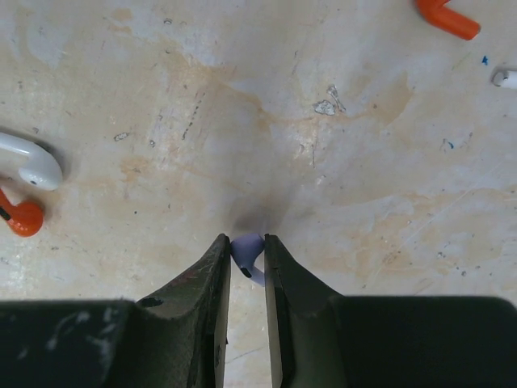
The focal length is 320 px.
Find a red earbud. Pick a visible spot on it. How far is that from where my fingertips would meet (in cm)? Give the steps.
Where the fingertips would meet: pixel (250, 239), depth ≈ 14.9 cm
Red earbud: pixel (22, 218), depth ≈ 13.7 cm
Forward = object depth - fingertip depth = 13.7 - 14.9 = -1.2 cm
Right of the fingertips ≈ -10.0 cm
Down from the fingertips ≈ -1.1 cm
Straight-line distance = √(forward² + right² + down²) = √((-1.2)² + (-10.0)² + (-1.1)²) = 10.1 cm
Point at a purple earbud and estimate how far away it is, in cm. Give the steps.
Location: (247, 257)
Opposite edges: (247, 234), (247, 277)
Apparent size = 277 - 234 = 43 px
True size ≈ 2.0 cm
Depth = focal length · true size / apparent size = 320 · 2.0 / 43 = 14.9 cm
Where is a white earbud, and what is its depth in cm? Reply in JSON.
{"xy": [31, 164], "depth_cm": 12.8}
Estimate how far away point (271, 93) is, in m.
0.126
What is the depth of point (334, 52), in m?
0.120
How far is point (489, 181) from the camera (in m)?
0.146
